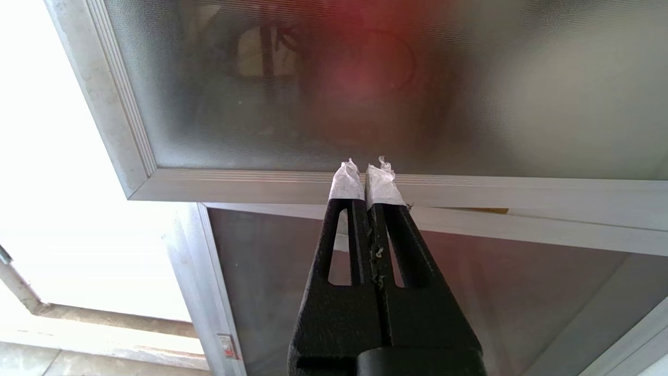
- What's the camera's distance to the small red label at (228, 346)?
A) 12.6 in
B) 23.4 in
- B
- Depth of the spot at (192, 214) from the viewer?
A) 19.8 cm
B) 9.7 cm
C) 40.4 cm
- C
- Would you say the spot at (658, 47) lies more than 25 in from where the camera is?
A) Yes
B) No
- B
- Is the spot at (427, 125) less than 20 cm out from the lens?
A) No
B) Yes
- A
